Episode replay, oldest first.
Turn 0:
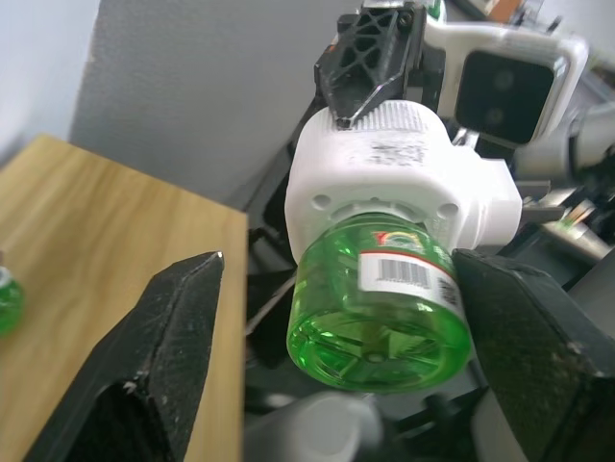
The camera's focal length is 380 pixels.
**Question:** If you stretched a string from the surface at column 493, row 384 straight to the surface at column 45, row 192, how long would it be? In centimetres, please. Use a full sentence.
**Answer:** A string stretched from the surface at column 493, row 384 to the surface at column 45, row 192 would measure 50 cm.

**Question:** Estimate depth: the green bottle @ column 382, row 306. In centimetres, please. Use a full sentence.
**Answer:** The camera sees the green bottle @ column 382, row 306 at a depth of 8 cm.

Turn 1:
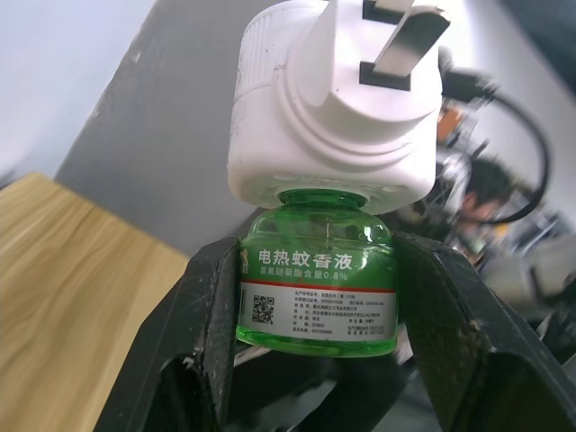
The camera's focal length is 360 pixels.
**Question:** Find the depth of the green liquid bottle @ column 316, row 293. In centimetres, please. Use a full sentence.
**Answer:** The distance from the camera to the green liquid bottle @ column 316, row 293 is 8 cm.

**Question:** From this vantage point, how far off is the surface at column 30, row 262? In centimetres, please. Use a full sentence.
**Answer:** The distance between the lens and the surface at column 30, row 262 is 37 cm.

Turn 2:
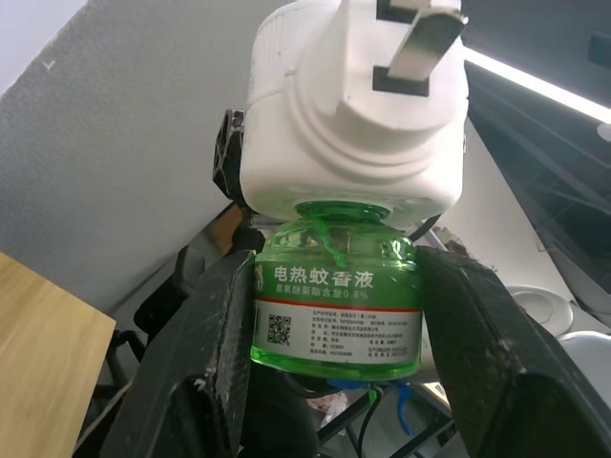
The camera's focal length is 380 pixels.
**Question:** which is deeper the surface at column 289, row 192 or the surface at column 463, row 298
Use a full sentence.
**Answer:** Between the surface at column 463, row 298 and the surface at column 289, row 192, the one that lies farther from the camera is the surface at column 289, row 192.

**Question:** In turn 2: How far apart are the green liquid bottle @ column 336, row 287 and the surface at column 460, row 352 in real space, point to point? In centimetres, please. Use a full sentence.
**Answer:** The straight-line distance between the green liquid bottle @ column 336, row 287 and the surface at column 460, row 352 is 3 cm.

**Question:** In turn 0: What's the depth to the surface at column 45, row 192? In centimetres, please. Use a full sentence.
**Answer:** In camera coordinates, the surface at column 45, row 192 has a depth of 43 cm.

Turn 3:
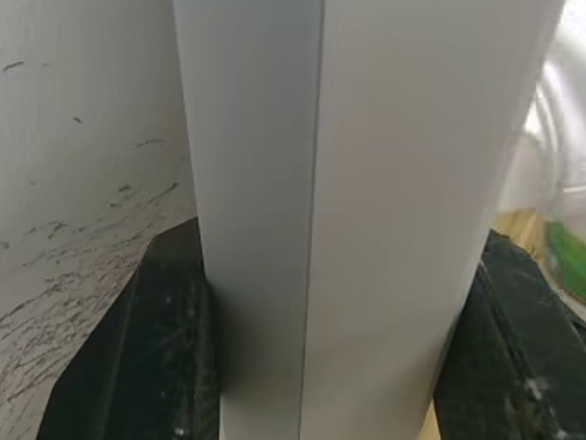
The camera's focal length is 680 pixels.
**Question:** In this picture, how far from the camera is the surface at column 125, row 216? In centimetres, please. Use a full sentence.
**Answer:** The distance between the camera and the surface at column 125, row 216 comes out to 12 cm.

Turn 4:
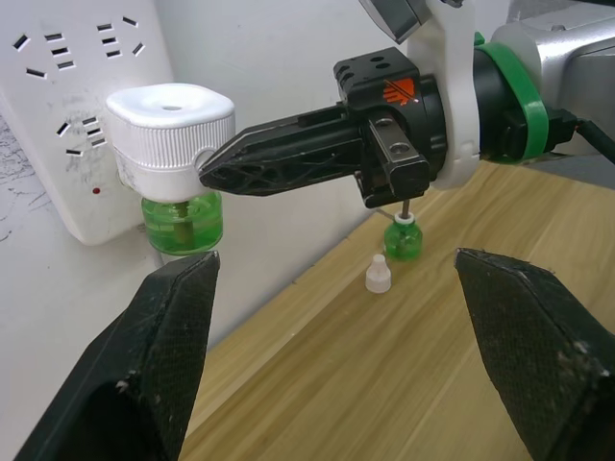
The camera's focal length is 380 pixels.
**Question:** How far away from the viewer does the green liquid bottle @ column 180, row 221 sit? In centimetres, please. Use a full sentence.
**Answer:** From where the picture was taken, the green liquid bottle @ column 180, row 221 is about 21 cm away.

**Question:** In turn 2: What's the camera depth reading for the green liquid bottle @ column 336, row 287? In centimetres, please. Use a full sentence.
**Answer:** The distance between the camera and the green liquid bottle @ column 336, row 287 comes out to 8 cm.

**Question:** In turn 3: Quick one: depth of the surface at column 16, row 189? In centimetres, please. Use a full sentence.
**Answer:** The camera is separated from the surface at column 16, row 189 by 10 cm.

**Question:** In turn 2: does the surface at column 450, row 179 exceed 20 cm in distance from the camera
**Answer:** no

